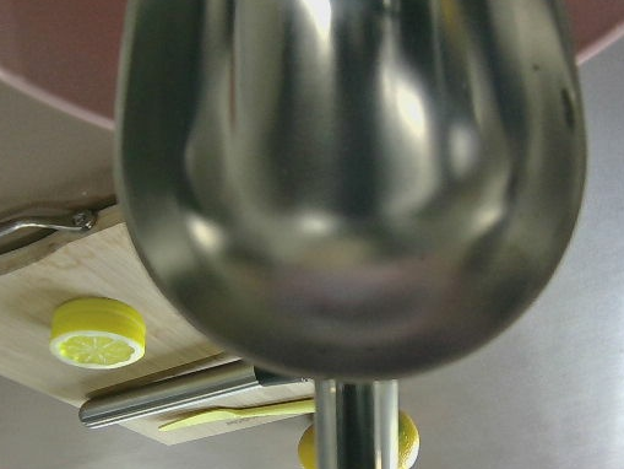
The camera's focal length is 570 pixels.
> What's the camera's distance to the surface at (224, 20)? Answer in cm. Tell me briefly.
The surface at (224, 20) sits 8.9cm from the camera.
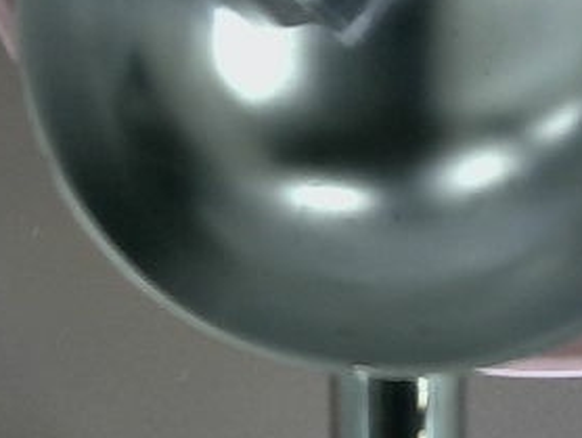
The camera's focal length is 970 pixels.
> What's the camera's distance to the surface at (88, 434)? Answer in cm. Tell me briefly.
The surface at (88, 434) sits 26.9cm from the camera.
